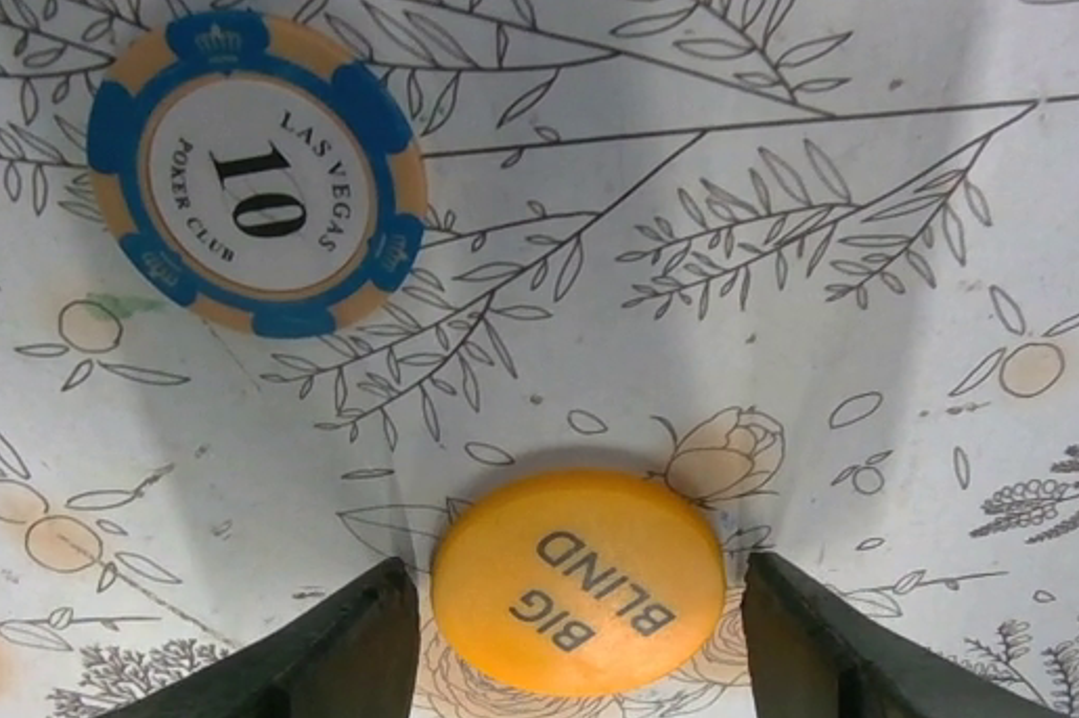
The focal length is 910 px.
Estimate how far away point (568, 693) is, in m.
0.155
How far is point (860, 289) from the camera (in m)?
0.122
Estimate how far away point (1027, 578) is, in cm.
15.6
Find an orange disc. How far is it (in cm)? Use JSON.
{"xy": [579, 564], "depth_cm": 14.2}
